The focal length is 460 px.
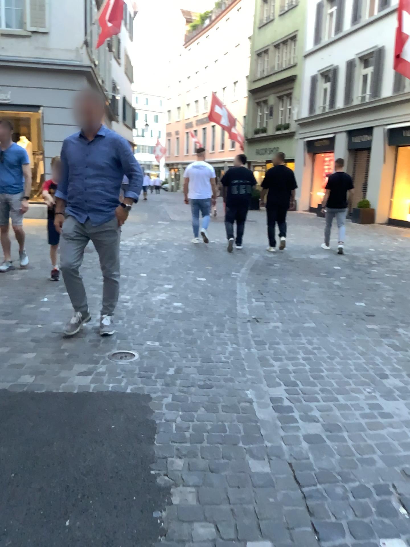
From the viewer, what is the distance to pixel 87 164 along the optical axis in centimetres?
325

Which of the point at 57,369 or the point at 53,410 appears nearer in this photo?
the point at 53,410

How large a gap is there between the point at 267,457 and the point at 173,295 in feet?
9.44

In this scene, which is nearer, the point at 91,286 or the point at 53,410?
the point at 53,410

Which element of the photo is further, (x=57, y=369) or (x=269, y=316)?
(x=269, y=316)

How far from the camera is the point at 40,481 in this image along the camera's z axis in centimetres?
184

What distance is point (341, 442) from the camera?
7.32 feet

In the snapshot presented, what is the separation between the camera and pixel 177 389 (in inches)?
108

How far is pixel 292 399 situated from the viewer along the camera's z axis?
8.78ft

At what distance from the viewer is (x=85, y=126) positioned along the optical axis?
3154 millimetres

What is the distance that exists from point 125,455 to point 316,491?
826mm

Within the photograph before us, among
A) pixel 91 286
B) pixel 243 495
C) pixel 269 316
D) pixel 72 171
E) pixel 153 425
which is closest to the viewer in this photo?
pixel 243 495

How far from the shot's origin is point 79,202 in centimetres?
329

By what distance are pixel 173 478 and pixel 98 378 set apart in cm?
104

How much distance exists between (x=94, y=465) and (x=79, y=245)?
1856mm

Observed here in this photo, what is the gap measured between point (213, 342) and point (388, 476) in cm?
179

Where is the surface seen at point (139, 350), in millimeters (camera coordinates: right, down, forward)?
(-470, 597, 3301)

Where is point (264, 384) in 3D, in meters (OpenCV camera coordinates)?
(0.38, 0.73, 2.87)

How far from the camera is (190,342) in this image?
11.7 ft

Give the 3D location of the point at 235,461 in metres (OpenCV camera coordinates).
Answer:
(0.14, 0.87, 2.06)

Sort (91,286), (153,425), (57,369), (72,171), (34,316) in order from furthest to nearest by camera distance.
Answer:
(91,286), (34,316), (72,171), (57,369), (153,425)

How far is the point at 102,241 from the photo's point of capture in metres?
3.39

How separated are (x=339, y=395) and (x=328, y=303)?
220cm
